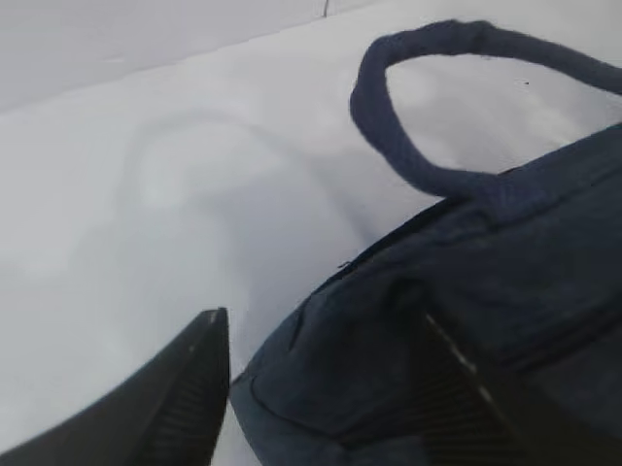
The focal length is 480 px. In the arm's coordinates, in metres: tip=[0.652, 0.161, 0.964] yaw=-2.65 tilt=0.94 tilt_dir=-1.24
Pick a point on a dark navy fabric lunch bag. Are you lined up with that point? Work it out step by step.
Dark navy fabric lunch bag: pixel (463, 345)
Where the gripper would land if it went straight down: (252, 438)
Offset right in the image ≈ 0.022 m
Offset up in the image ≈ -0.006 m, ignoring height (the point only appears above the landing spot because of the viewpoint)
Image right, in the arm's axes = (cos(yaw), sin(yaw)) = (cos(-2.65), sin(-2.65)) = (-0.882, -0.472)
Image up, in the arm's axes = (-sin(yaw), cos(yaw)) = (0.472, -0.882)
Move = offset right × image right + offset up × image up = 0.022 × (-0.882, -0.472) + (-0.006) × (0.472, -0.882) = (-0.022, -0.005) m
Target = tip + move = (0.652, 0.161) + (-0.022, -0.005) = (0.630, 0.156) m
Distance to move = √((-0.022)² + (-0.005)²) = 0.023 m
Lined up (within 0.02 m)? 0.023 ≥ 0.02, so no
